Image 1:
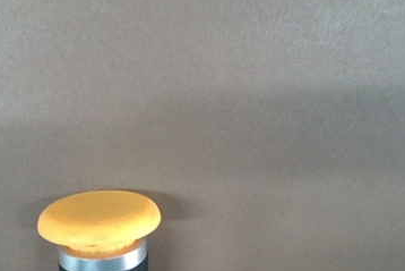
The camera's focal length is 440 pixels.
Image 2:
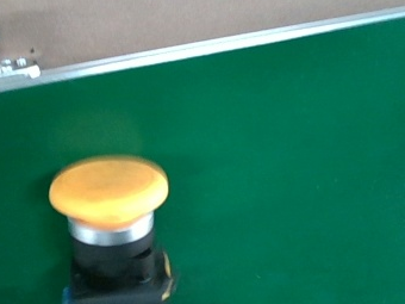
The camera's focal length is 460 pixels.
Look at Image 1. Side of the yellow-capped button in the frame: left.
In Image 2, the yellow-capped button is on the left.
